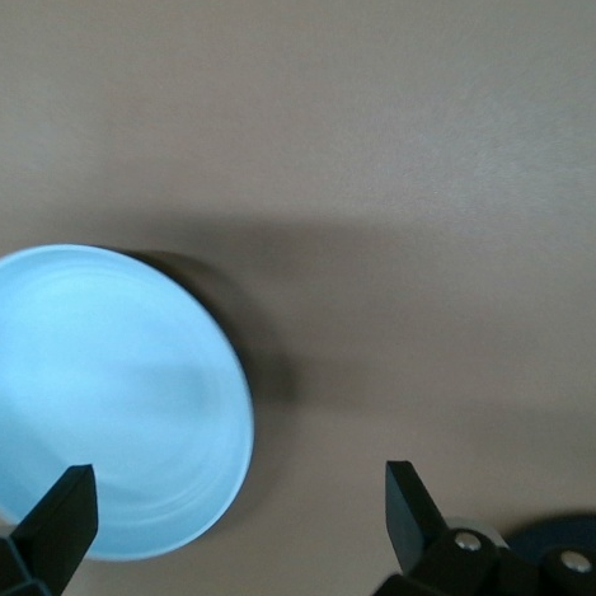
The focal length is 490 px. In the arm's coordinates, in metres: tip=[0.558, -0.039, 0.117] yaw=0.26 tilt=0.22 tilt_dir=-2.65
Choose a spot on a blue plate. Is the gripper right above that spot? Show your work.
Blue plate: at (76, 357)
Spot straight below the gripper: (299, 361)
Gap right in the image: about -0.141 m
Gap up in the image: about -0.005 m
Image right, in the arm's axes = (cos(yaw), sin(yaw)) = (cos(0.26), sin(0.26)) = (0.966, 0.257)
Image up, in the arm's axes = (-sin(yaw), cos(yaw)) = (-0.257, 0.966)
Move = gap right * image right + gap up * image up = -0.141 * (0.966, 0.257) + (-0.005) * (-0.257, 0.966) = (-0.135, -0.041) m
New position = tip + move = (0.558, -0.039) + (-0.135, -0.041) = (0.423, -0.080) m
Length of the move = sqrt((-0.135)^2 + (-0.041)^2) = 0.141 m
Lined up (within 0.02 m)? 0.141 >= 0.02, so no
